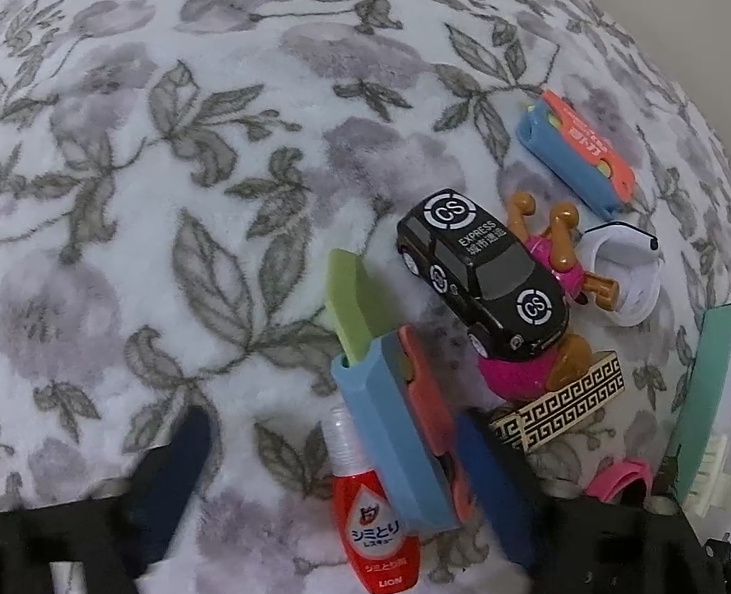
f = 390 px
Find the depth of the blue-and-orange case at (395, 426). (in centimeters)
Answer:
10.5 cm
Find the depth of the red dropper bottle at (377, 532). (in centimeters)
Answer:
11.4 cm
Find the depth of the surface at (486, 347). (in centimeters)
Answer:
12.0 cm
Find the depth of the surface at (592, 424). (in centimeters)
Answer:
15.8 cm
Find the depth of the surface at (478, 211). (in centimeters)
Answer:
12.6 cm
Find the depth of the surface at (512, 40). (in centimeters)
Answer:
19.8 cm
